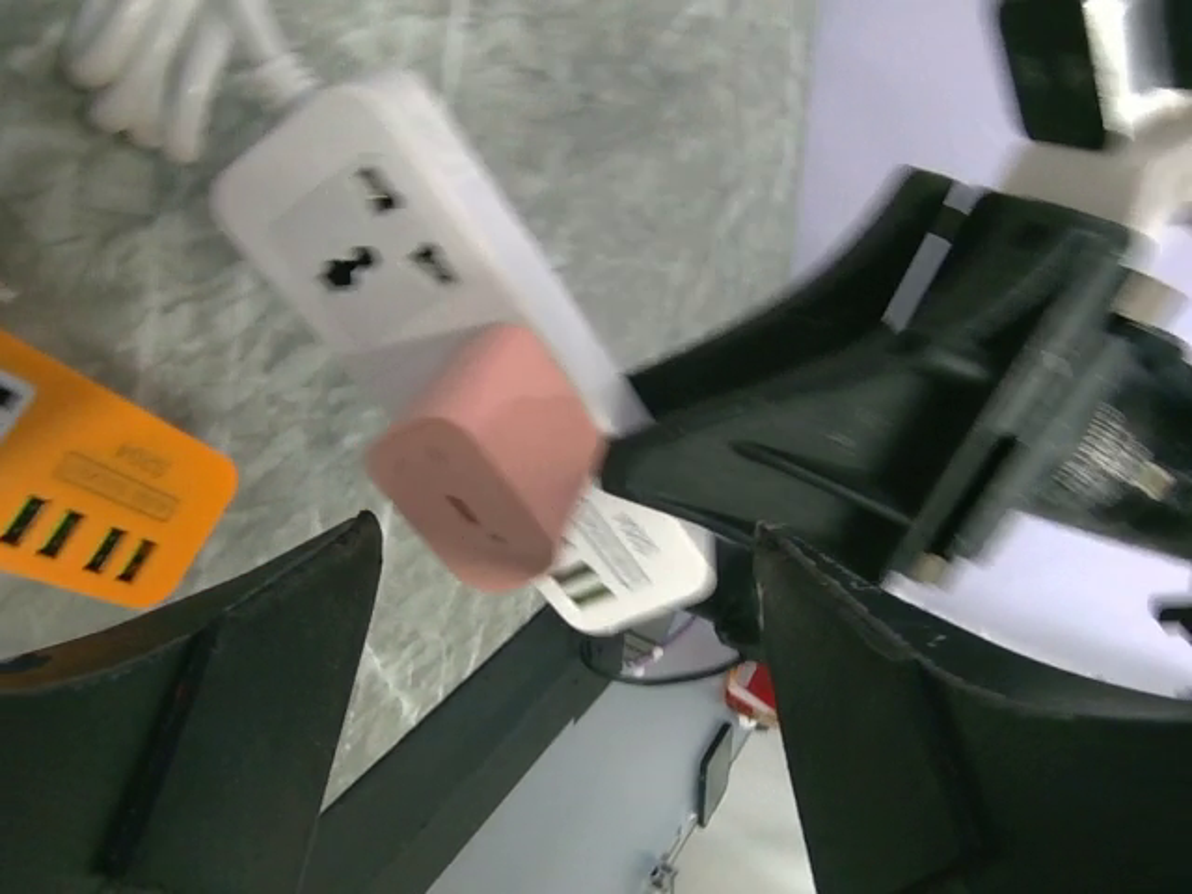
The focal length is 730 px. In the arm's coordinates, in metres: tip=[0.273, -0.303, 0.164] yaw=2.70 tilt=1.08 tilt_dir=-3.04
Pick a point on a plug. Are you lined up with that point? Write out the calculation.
Plug: at (487, 466)
Going straight down, the gripper lands at: (559, 536)
Offset right in the picture ≈ -0.012 m
Offset up in the picture ≈ 0.019 m
Picture right, in the arm's axes = (cos(yaw), sin(yaw)) = (cos(2.70), sin(2.70)) = (-0.904, 0.427)
Picture up, in the arm's axes = (-sin(yaw), cos(yaw)) = (-0.427, -0.904)
Move = offset right × picture right + offset up × picture up = -0.012 × (-0.904, 0.427) + 0.019 × (-0.427, -0.904) = (0.003, -0.022) m
New position = tip + move = (0.273, -0.303) + (0.003, -0.022) = (0.276, -0.325) m
Distance to move = √(0.003² + (-0.022)²) = 0.022 m
Lined up (within 0.02 m)? 0.022 ≥ 0.02, so no
